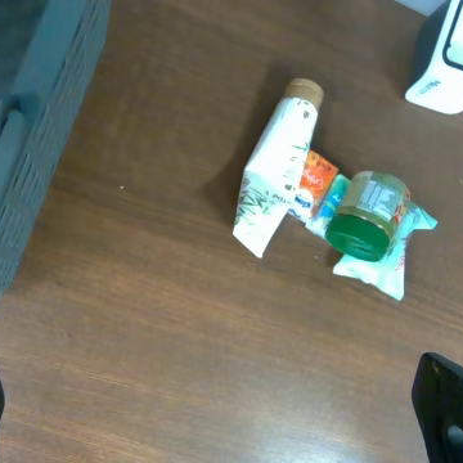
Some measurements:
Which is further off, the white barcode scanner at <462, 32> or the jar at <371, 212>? The white barcode scanner
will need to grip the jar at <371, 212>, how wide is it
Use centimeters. 6.4 cm
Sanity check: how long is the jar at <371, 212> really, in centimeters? 9.4 cm
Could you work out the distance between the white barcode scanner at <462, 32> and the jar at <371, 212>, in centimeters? 27.5 cm
